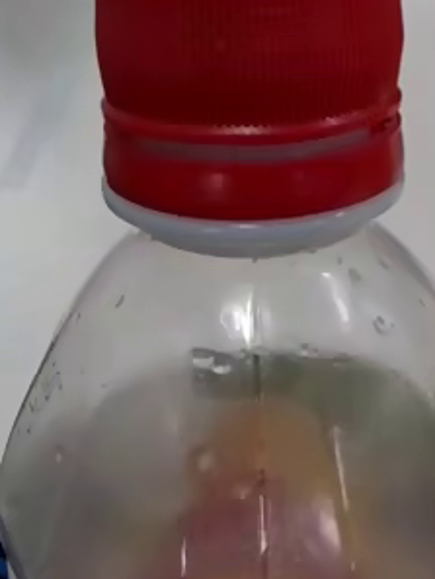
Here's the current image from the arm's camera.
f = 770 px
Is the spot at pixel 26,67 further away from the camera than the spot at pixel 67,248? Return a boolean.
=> True
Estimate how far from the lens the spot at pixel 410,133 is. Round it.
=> 41cm.
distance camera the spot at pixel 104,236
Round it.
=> 41cm.
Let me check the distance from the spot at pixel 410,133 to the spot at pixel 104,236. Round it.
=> 18cm.
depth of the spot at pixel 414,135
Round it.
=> 41cm.
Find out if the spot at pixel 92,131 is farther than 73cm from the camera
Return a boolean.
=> False
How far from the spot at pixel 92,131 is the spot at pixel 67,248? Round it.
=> 9cm.
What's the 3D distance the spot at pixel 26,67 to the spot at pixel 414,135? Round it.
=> 27cm.
